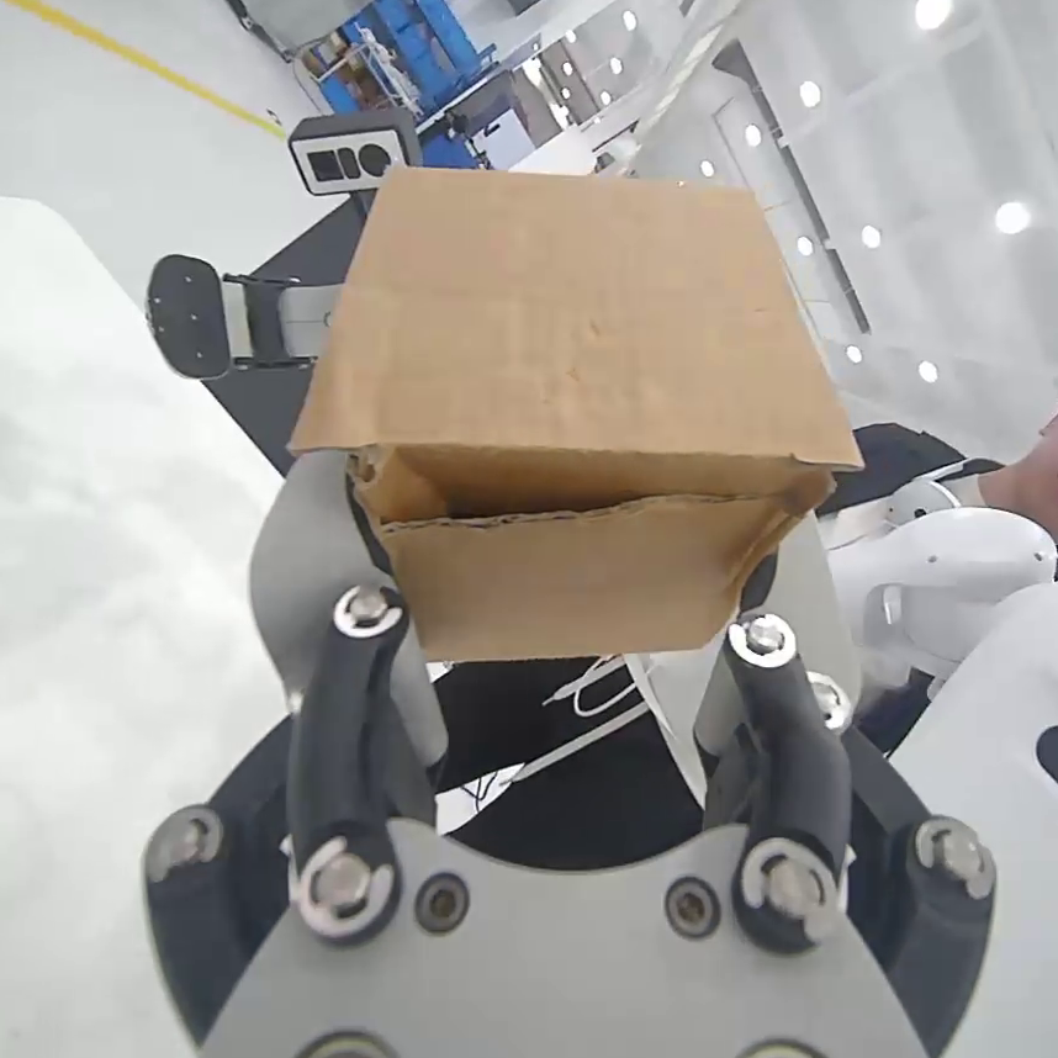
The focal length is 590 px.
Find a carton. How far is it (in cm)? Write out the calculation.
Position in the image: (561, 327)
Edges: (303, 409), (852, 433)
Size in pixels = sqrt((852 - 303)^2 + (433 - 409)^2) = 550 px
True size ≈ 8.8 cm
Distance from the camera = focal length * true size / size in pixels = 590 * 8.8 / 550 = 9.4 cm
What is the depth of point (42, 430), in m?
0.425
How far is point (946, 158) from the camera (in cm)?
531.0
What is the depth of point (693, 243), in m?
0.122
